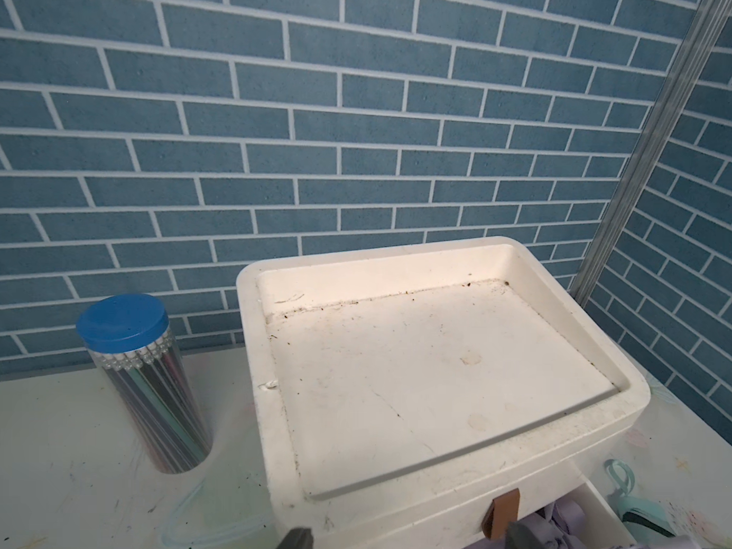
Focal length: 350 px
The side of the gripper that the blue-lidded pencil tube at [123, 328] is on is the left.
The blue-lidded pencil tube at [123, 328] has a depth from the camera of 31.7 centimetres.
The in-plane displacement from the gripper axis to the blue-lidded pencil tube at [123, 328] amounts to 25.2 centimetres left and 5.5 centimetres down.
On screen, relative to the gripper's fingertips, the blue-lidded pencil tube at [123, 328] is higher.
